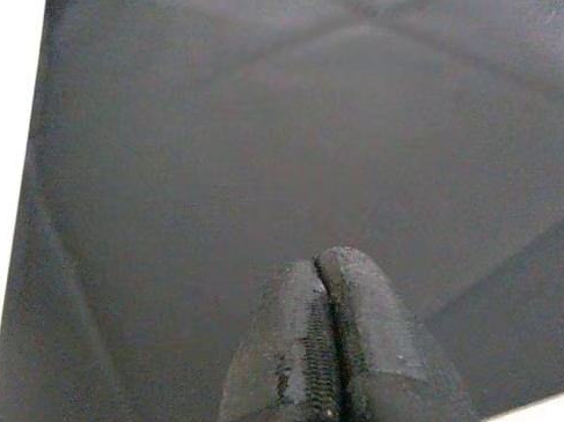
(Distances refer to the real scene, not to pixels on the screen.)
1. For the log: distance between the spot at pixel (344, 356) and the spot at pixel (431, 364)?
1.2 cm.
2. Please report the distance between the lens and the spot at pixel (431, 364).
6.3 cm.
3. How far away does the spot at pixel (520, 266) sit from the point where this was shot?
20.8 cm.
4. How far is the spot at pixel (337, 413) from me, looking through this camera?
6.0 cm.
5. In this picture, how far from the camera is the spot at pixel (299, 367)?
6.2 cm.
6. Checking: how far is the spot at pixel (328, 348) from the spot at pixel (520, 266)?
17.3 cm.
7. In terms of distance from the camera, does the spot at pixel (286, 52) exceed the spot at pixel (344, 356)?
Yep.
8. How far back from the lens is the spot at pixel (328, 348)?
6.6 cm.
